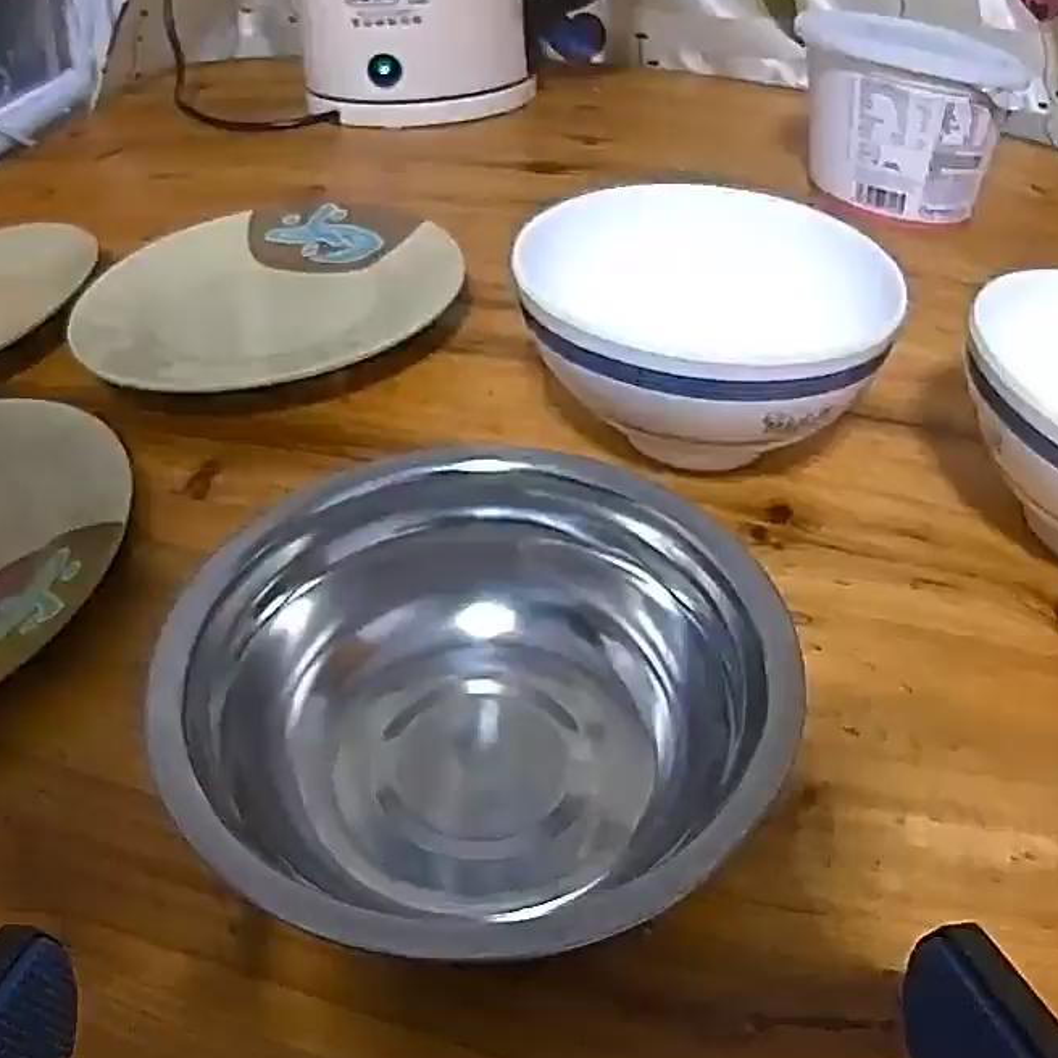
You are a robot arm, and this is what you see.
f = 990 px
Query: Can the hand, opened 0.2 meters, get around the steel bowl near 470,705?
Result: yes
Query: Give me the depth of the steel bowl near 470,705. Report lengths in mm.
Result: 234 millimeters
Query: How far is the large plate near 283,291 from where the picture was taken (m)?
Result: 0.367 meters
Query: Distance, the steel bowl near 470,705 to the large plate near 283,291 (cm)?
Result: 21.7 centimeters
